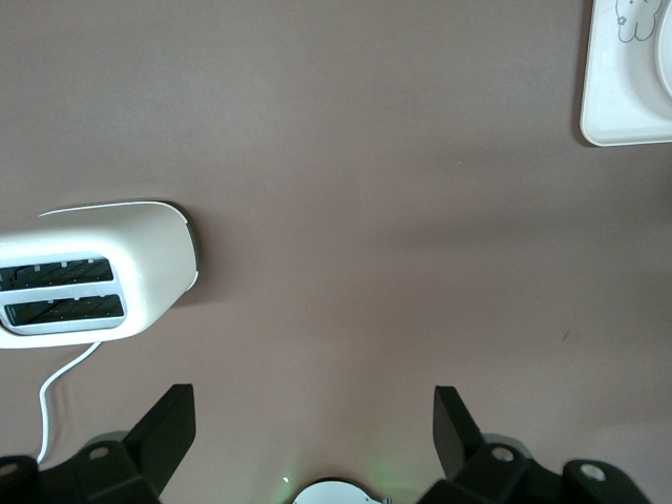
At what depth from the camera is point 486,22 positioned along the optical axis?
490 millimetres

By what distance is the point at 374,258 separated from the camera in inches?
22.90

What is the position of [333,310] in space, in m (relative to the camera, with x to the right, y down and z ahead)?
(-0.009, 0.080, 0.606)

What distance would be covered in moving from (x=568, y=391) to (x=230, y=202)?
1.974 ft

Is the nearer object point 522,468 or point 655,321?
point 522,468

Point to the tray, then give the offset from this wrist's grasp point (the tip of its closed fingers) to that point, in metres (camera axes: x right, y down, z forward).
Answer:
(620,105), offset (0.370, -0.256, 0.352)

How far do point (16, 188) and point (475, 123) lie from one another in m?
0.62

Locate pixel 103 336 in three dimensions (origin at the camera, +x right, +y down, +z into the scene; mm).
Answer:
(-261, 89, 447)

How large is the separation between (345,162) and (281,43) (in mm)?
164

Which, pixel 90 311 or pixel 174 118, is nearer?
pixel 90 311

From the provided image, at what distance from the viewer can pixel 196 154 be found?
538mm

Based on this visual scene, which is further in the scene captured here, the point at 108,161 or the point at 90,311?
the point at 108,161

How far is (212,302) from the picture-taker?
60.3 cm

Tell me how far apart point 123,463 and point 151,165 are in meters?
0.51

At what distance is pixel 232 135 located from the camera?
0.53m

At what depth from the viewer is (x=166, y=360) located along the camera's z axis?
0.63 meters

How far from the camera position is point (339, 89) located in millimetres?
513

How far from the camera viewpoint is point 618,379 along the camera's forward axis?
643 millimetres
